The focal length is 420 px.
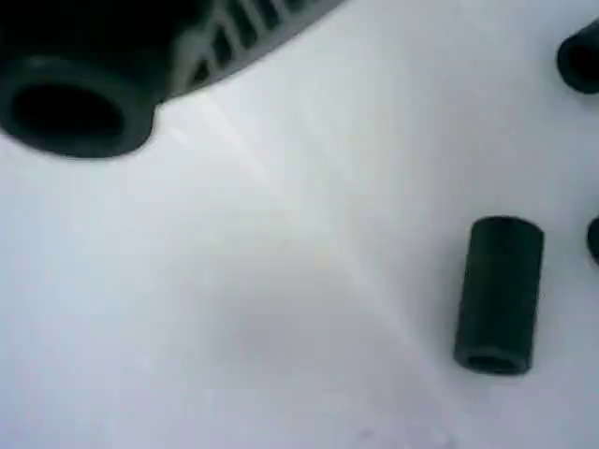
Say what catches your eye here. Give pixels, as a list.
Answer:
- held sleeve (70, 102)

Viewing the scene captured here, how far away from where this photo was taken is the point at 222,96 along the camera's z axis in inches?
8.20

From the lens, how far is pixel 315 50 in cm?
19.8
